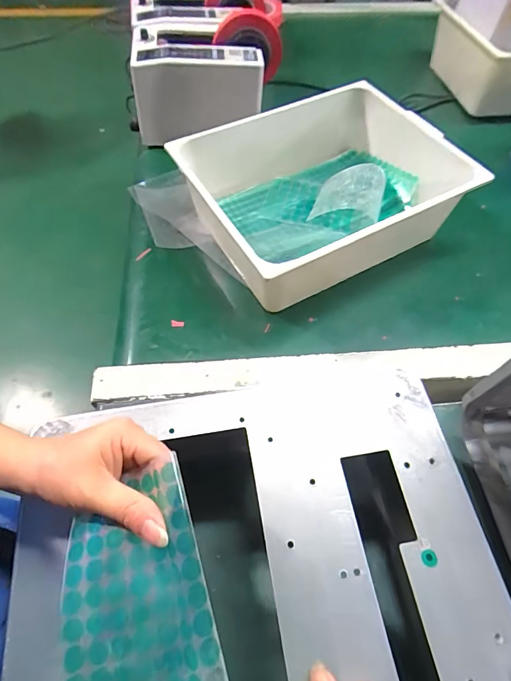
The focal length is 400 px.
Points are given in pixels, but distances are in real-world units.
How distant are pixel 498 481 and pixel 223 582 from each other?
0.316 metres

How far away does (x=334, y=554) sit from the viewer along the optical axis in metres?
0.296

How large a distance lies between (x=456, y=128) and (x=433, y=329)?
572mm

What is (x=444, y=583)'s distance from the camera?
29.1 cm

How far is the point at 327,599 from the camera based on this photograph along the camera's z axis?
0.937 ft

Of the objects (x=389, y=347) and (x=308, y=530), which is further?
(x=389, y=347)

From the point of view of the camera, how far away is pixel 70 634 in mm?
220

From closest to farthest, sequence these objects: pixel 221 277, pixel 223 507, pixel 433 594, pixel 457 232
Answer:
pixel 433 594 < pixel 223 507 < pixel 221 277 < pixel 457 232

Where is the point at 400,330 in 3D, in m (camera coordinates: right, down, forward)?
(0.196, -0.014, 0.542)

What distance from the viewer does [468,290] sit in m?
0.580

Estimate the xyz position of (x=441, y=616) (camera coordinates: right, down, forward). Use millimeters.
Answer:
(131, 195, 282)

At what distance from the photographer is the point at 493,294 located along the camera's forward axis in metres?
0.581

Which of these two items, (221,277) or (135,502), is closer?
(135,502)

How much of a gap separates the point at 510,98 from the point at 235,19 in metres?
0.558

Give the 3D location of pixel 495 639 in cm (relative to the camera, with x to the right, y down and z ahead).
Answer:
(16.5, 20.5, 27.5)

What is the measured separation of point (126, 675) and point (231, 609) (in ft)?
0.632

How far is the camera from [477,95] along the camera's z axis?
0.793m

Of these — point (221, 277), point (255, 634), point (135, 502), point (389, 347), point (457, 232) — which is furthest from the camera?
point (457, 232)

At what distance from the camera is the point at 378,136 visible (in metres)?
0.647

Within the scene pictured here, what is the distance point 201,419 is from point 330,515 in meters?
0.129

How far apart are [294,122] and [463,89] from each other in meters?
0.418

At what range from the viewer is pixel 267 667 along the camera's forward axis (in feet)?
1.175

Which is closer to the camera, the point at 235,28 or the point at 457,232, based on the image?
the point at 457,232
